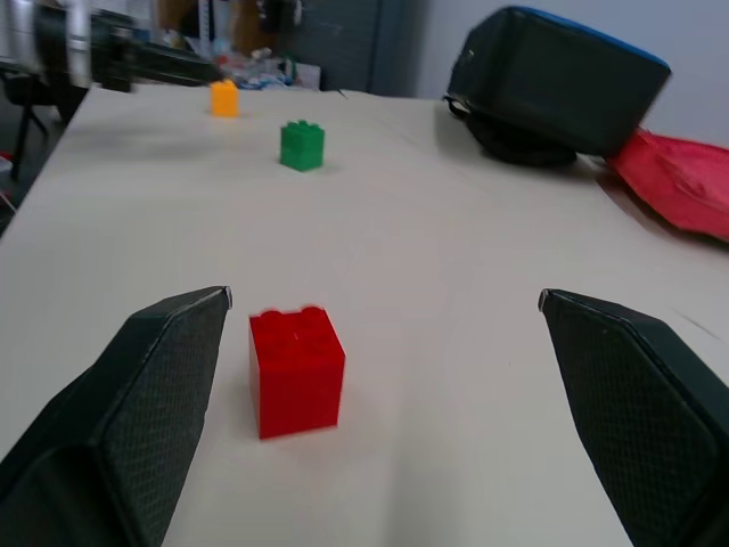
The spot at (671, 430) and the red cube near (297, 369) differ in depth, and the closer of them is the spot at (671, 430).
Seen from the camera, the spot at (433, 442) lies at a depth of 17.7 cm.
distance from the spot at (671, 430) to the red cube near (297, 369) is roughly 10.4 cm
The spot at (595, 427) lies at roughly 7.9 cm from the camera.
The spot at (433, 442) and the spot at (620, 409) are 11.5 cm apart.
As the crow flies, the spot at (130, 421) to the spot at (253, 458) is 11.7 cm.
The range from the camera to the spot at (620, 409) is 7.1 cm.
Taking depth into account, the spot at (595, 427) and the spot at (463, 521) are 9.1 cm apart.
